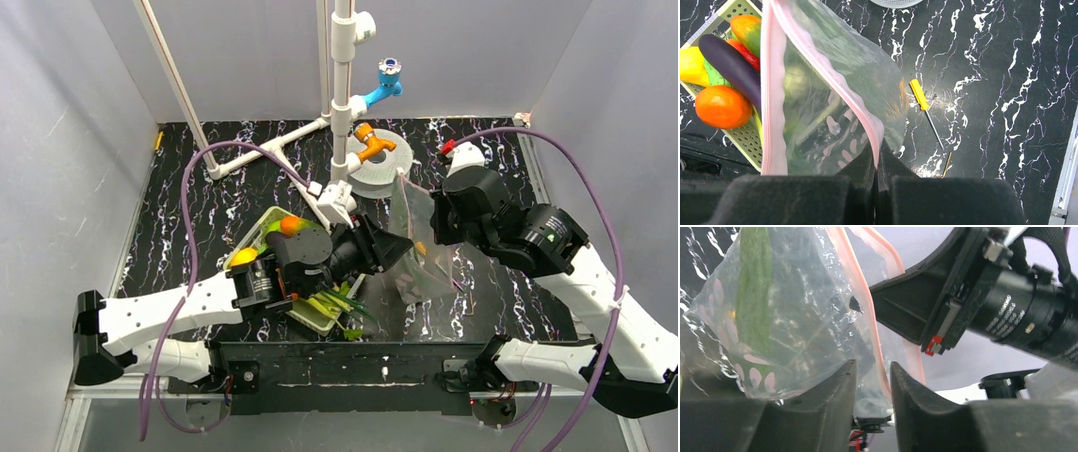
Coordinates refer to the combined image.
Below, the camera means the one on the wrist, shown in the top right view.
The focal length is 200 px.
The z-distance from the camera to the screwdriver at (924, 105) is 428 millimetres.
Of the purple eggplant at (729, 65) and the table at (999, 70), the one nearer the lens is the purple eggplant.
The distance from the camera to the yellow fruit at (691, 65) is 364 millimetres.
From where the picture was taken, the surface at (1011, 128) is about 427 millimetres away.
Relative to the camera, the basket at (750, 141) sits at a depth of 390 millimetres.
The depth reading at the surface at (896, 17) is 449 millimetres.
